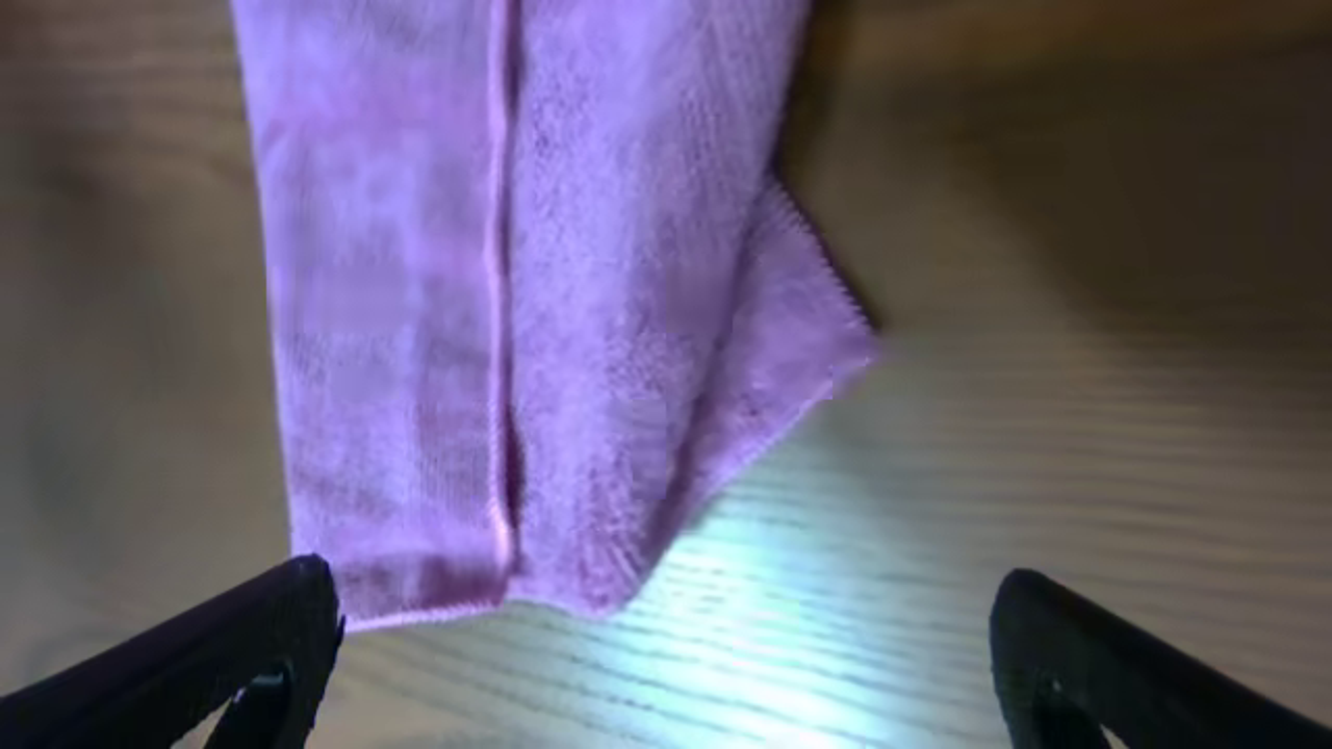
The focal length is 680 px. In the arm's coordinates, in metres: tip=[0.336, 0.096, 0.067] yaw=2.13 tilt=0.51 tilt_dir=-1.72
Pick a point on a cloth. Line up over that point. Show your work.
Cloth: pixel (571, 323)
Spot straight below the gripper: (783, 484)
Gap right in the image ≈ -0.057 m
Gap up in the image ≈ 0.038 m
Image right, in the arm's axes = (cos(yaw), sin(yaw)) = (cos(2.13), sin(2.13)) = (-0.531, 0.848)
Image up, in the arm's axes = (-sin(yaw), cos(yaw)) = (-0.848, -0.531)
Move = gap right × image right + gap up × image up = -0.057 × (-0.531, 0.848) + 0.038 × (-0.848, -0.531) = (-0.002, -0.069) m
New position = tip + move = (0.336, 0.096) + (-0.002, -0.069) = (0.334, 0.027) m
Distance to move = √((-0.002)² + (-0.069)²) = 0.069 m
Lined up before moving (within 0.02 m)? 0.069 ≥ 0.02, so no
